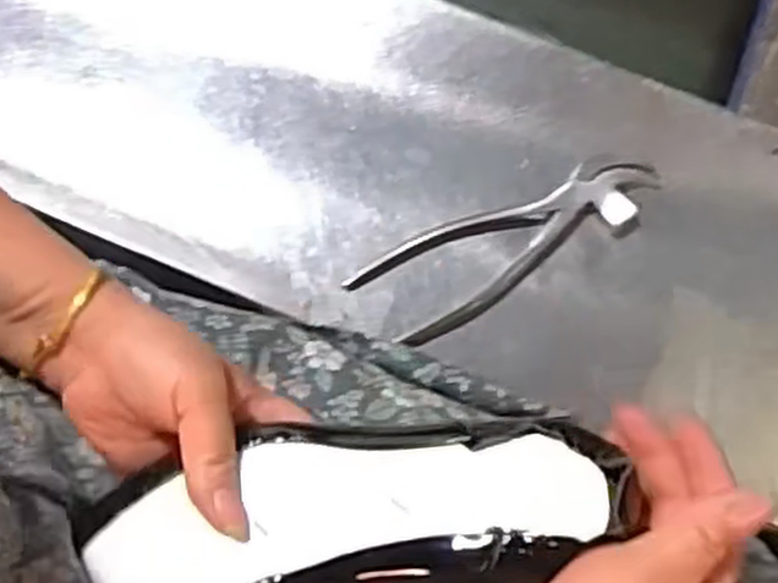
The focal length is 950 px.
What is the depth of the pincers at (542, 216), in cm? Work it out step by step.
Opposite edges: (342, 287), (657, 176)
True size: about 19.7 cm
Size in the image = sqrt((657 - 342)^2 + (287 - 176)^2) = 334 px
Depth = focal length * true size / size in the image = 950 * 19.7 / 334 = 56.0 cm
